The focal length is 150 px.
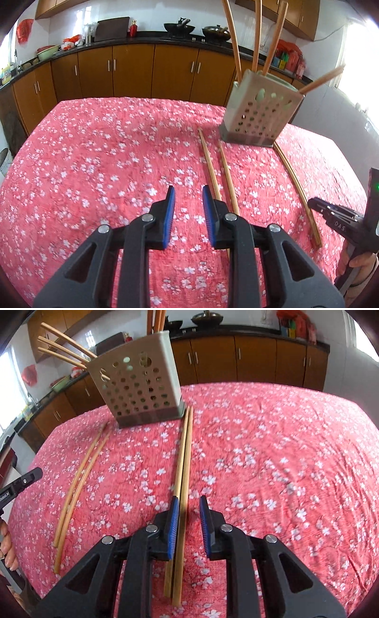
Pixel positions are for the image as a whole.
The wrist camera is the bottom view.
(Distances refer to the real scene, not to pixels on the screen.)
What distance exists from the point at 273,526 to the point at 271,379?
1.517 metres

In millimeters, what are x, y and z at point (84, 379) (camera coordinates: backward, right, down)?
(-1050, -1101, -892)

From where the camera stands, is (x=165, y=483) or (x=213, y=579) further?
(x=165, y=483)

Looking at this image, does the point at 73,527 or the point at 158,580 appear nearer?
the point at 158,580

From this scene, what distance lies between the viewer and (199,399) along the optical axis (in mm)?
264

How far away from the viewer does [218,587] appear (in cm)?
8.4

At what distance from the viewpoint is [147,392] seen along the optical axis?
0.196 meters

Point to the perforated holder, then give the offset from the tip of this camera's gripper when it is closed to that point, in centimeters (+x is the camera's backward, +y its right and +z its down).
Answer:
(142, 388), offset (-6.0, -7.1, -14.9)

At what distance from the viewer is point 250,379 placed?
113.7 centimetres

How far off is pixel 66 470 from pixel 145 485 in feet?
0.641

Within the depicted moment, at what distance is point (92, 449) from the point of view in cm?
22.9

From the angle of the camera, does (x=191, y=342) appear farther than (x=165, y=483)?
Yes

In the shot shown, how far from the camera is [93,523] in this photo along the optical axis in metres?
0.136

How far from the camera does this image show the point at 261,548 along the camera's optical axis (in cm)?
6.2

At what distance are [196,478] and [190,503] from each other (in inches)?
1.16

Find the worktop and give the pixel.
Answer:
(284,452)

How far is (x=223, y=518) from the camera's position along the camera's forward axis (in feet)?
0.294

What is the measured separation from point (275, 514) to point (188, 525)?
8.1 cm

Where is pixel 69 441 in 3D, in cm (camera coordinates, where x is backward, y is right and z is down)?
(-28.4, -31.5, -5.9)
